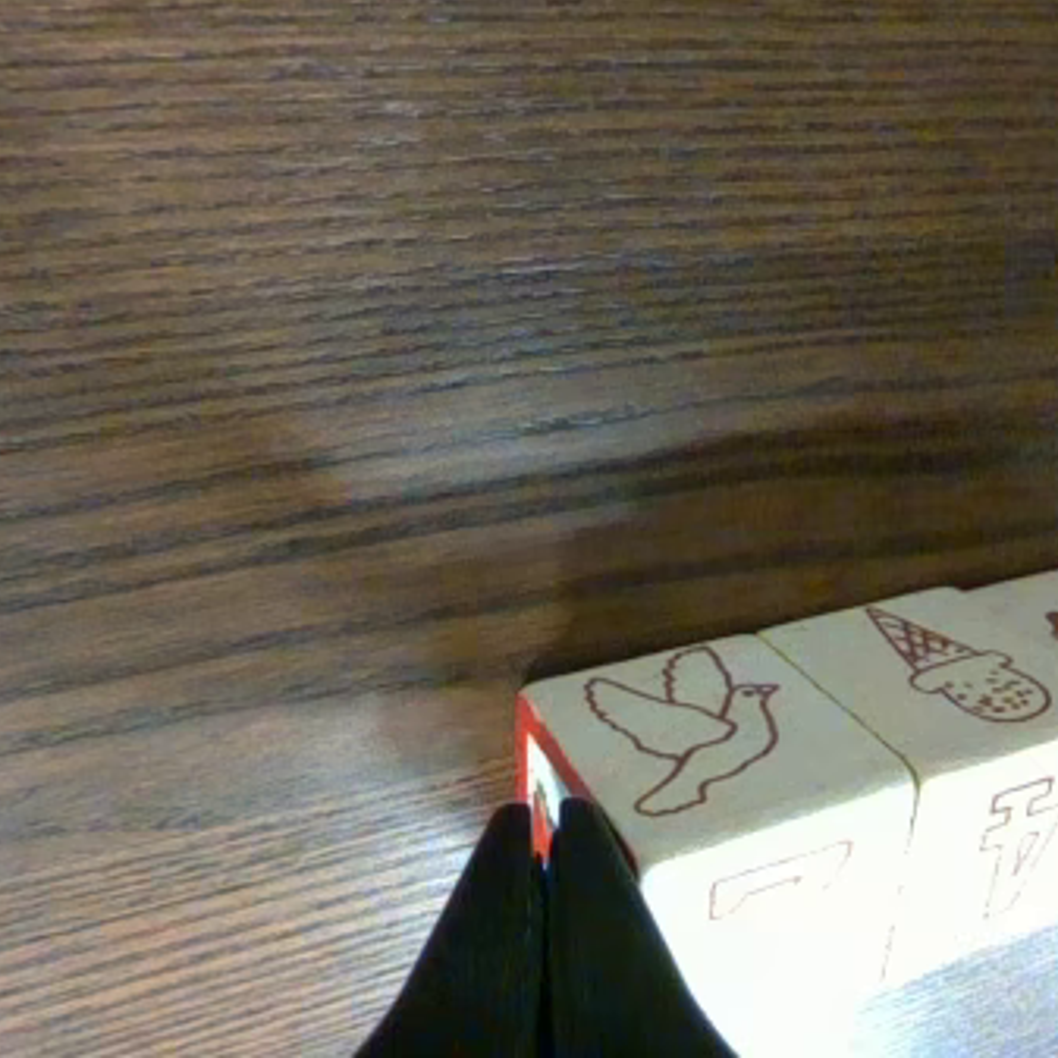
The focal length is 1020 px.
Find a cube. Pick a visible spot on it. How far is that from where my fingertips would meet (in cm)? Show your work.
Where the fingertips would meet: pixel (544, 856), depth ≈ 9.5 cm
Cube: pixel (751, 792), depth ≈ 9.6 cm
Ahead = object depth − fingertip depth = 9.6 − 9.5 = 0.1 cm
Right of the fingertips ≈ 2.0 cm
Down from the fingertips ≈ -0.6 cm
Distance = √(ahead² + right² + down²) = √(0.1² + 2.0² + (-0.6)²) = 2.1 cm
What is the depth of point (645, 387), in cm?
10.6
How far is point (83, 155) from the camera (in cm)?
7.8
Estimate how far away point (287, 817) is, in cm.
10.7
